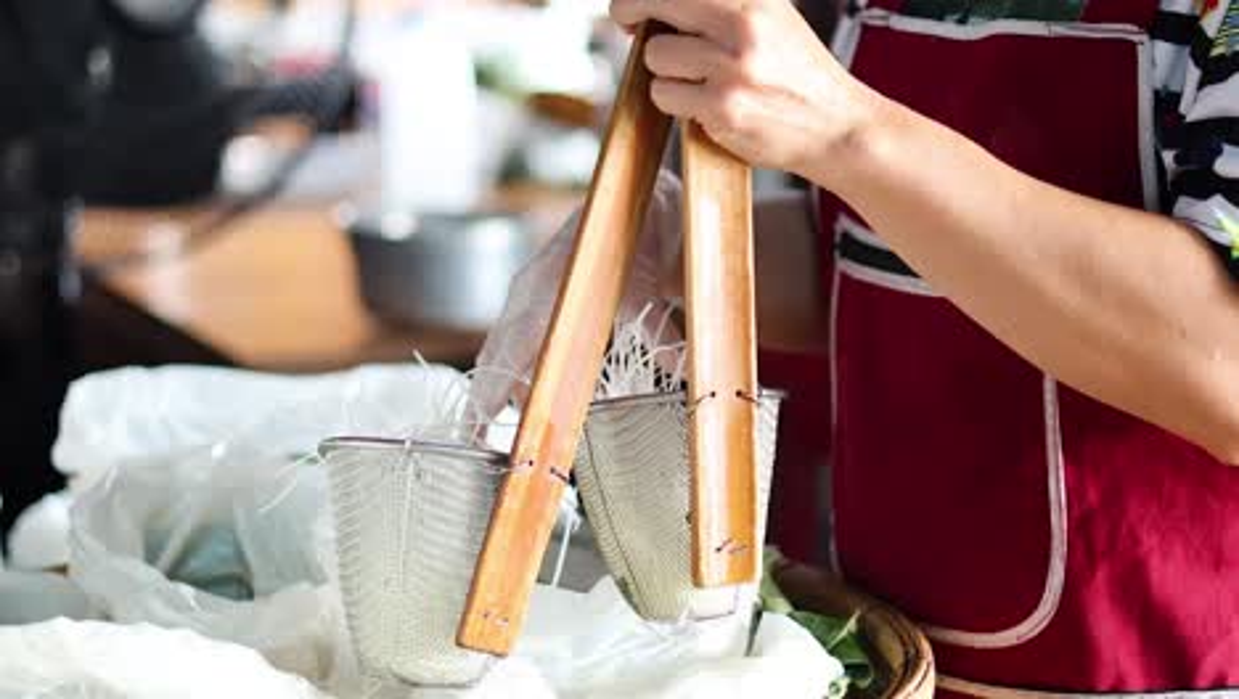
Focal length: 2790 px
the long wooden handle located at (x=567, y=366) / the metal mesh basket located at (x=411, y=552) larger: The long wooden handle.
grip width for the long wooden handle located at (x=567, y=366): 3 cm.
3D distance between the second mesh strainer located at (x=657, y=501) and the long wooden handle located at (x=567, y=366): 13 cm.
